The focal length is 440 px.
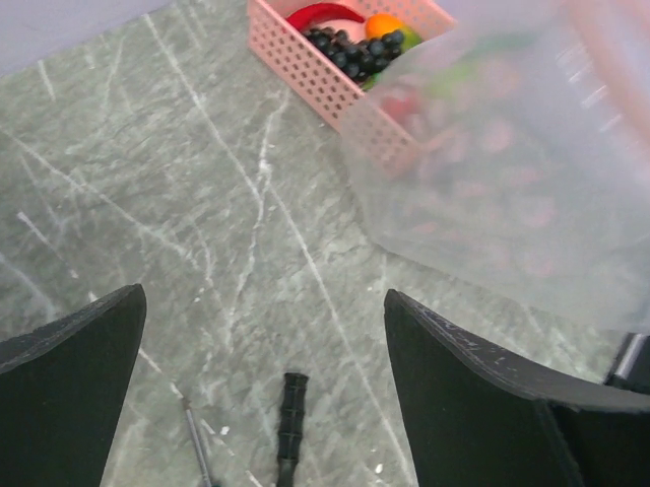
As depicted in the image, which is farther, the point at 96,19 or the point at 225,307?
the point at 96,19

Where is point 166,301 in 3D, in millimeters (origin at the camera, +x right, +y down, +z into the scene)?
(-151, 56, 404)

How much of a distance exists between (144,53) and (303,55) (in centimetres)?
20.0

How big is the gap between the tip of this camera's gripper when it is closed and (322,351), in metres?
0.294

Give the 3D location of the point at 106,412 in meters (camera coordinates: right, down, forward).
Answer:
(-0.059, 0.046, 0.113)

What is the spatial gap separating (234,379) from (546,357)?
341 mm

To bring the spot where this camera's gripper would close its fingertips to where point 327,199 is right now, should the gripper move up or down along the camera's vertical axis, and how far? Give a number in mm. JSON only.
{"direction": "up", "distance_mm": 69}

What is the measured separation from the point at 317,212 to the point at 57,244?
0.881 ft

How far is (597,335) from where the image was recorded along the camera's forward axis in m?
0.533

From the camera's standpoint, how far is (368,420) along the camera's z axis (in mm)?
412

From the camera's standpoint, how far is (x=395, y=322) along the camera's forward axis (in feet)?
0.451

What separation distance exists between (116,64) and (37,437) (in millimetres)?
533

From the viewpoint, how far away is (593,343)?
0.526 m

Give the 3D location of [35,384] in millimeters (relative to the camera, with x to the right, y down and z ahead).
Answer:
(-55, 27, 78)

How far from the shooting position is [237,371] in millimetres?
396

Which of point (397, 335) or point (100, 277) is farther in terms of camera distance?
point (100, 277)

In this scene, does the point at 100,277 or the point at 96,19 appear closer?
the point at 100,277

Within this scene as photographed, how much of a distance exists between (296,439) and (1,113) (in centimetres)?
45.1

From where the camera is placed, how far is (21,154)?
0.423 meters

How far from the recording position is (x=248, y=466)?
36.5 cm

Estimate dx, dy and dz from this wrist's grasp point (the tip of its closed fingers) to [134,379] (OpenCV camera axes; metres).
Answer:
(-0.145, 0.101, 0.219)

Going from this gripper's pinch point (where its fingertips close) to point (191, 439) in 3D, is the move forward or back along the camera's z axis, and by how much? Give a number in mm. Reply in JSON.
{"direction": "forward", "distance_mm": 213}

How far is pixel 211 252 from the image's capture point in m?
0.439

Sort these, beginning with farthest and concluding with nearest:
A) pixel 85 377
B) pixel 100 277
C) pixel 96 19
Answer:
pixel 96 19, pixel 100 277, pixel 85 377

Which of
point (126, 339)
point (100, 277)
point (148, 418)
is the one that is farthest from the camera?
point (100, 277)

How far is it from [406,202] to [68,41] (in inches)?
17.43

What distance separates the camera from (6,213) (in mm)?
394
